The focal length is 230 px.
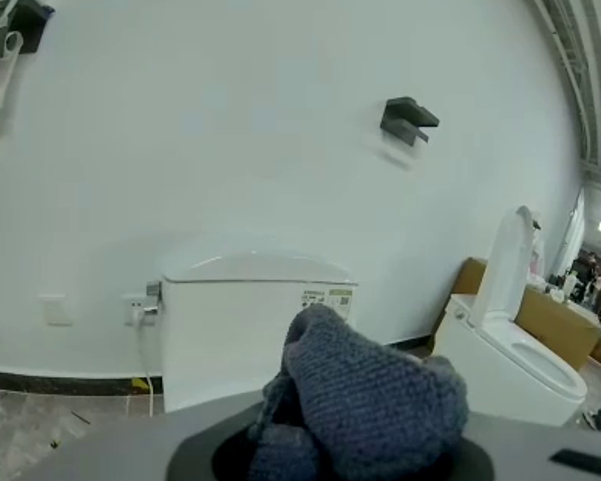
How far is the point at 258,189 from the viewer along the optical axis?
0.625 meters

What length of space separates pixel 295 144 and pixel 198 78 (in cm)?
29.0

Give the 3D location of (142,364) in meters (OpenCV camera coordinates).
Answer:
(-0.520, 0.376, 0.617)

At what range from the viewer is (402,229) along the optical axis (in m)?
0.884

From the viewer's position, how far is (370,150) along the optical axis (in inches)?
28.21

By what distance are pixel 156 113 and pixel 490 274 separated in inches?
45.08

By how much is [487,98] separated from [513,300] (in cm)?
99.6

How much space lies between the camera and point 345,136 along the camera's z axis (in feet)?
2.198

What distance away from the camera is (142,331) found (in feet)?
1.946

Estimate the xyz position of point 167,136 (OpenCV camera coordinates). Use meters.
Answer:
(-0.307, -0.245, 0.499)

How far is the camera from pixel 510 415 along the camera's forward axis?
1.592 ft

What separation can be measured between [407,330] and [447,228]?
60.1 centimetres

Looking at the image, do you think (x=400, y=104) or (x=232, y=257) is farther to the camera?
(x=400, y=104)

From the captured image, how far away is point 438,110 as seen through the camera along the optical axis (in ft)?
2.525

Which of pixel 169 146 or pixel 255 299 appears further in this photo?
pixel 169 146

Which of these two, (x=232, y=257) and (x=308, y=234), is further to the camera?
(x=308, y=234)

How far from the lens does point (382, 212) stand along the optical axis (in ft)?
2.670

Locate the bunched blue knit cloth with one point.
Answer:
(370, 399)
